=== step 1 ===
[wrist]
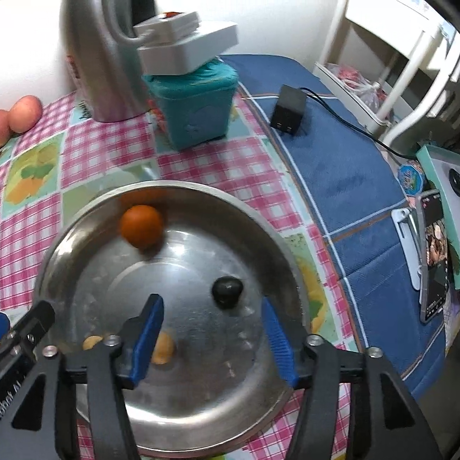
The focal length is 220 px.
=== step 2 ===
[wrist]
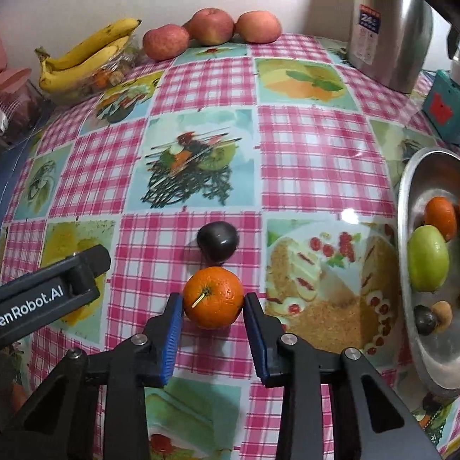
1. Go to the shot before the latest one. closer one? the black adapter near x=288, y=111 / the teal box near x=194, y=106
The teal box
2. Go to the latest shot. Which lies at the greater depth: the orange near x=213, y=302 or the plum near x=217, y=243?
The plum
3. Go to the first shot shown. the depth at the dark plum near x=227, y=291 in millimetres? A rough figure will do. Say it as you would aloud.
One hundred sixty-two millimetres
